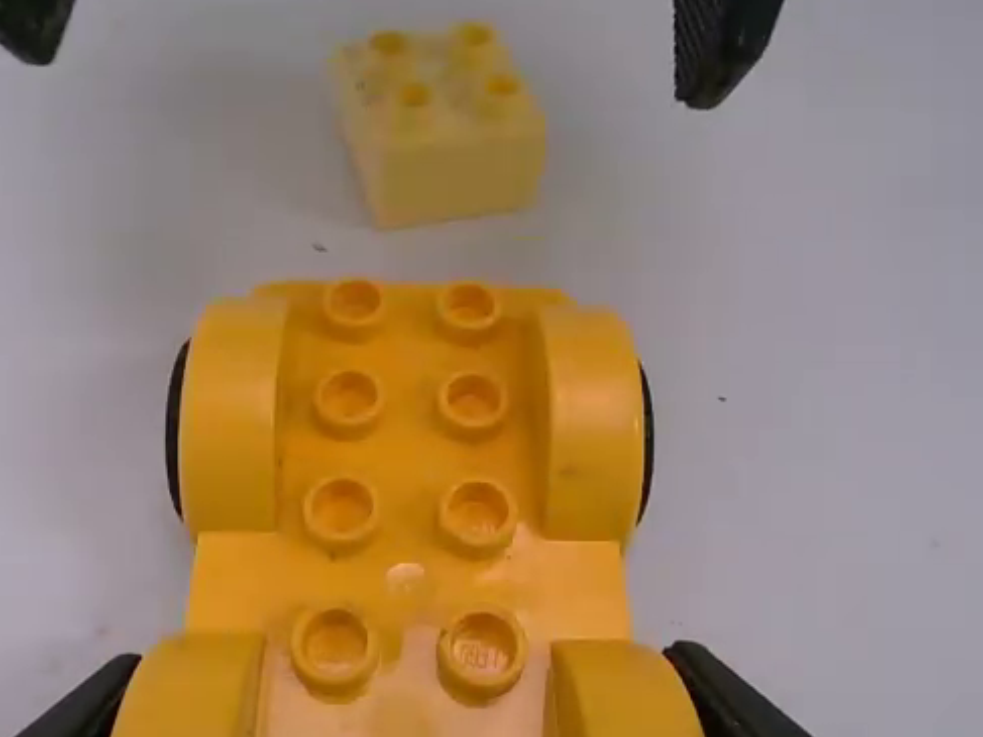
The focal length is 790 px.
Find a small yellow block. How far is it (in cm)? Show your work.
Position in the image: (445, 142)
Opposite edges: (346, 135), (540, 109)
Size in the image = sqrt((540 - 346)^2 + (135 - 109)^2) = 196 px
Actual size: about 3.6 cm
Distance from the camera = focal length * actual size / size in the image = 790 * 3.6 / 196 = 14.5 cm
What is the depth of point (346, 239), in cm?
15.1
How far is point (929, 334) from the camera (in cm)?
14.4
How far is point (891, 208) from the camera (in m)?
0.16
